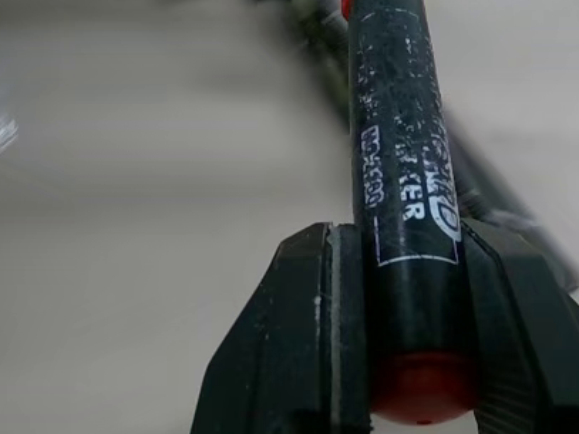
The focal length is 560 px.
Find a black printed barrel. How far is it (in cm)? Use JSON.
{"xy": [423, 350], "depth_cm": 7.1}
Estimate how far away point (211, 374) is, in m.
0.06
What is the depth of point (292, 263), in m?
0.08
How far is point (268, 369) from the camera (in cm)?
6.1
